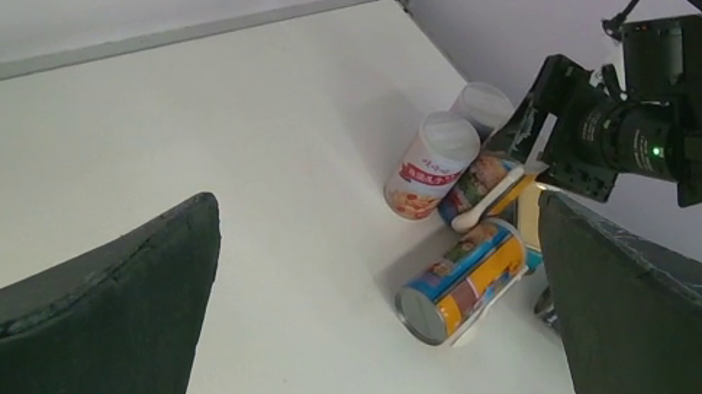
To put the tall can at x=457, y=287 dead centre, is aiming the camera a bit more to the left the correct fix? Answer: no
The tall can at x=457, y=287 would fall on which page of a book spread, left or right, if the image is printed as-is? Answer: right
